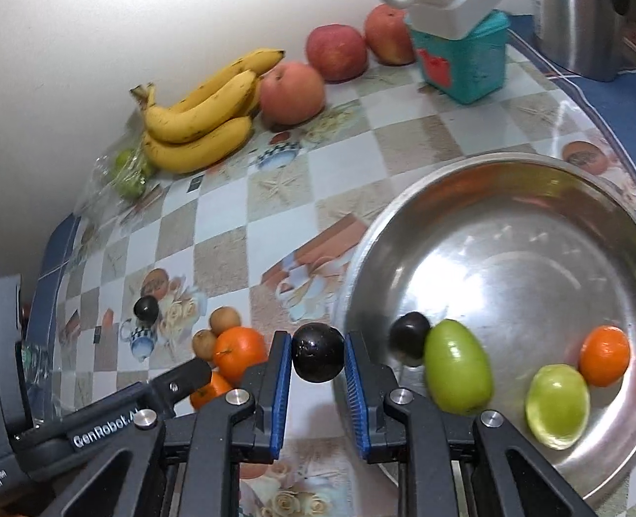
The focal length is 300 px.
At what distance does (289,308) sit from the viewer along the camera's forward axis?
0.733 feet

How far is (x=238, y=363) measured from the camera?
0.620 ft

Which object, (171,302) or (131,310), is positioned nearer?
(171,302)

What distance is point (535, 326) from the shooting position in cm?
15.1

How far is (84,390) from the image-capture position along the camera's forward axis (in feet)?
0.95

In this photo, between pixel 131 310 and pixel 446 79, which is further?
pixel 131 310

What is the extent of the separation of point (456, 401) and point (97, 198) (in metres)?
0.48

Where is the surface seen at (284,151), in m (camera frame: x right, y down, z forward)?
(-0.034, -0.110, 0.293)

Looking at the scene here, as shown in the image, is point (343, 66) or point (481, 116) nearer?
point (481, 116)

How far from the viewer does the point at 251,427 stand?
68 mm

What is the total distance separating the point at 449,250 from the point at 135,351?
0.32 m

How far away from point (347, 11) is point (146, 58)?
0.29 meters

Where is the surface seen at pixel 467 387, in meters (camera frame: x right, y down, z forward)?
(0.076, 0.065, 0.129)

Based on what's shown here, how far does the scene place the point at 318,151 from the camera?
276 millimetres

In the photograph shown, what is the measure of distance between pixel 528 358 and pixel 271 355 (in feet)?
0.51

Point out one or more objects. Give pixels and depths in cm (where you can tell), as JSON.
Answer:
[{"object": "white plug", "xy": [463, 3]}, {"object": "dark plum", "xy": [317, 353], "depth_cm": 11.7}, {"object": "small orange", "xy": [605, 355]}]

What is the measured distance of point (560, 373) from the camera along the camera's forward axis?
0.363 feet

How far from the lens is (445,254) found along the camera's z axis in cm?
19.2
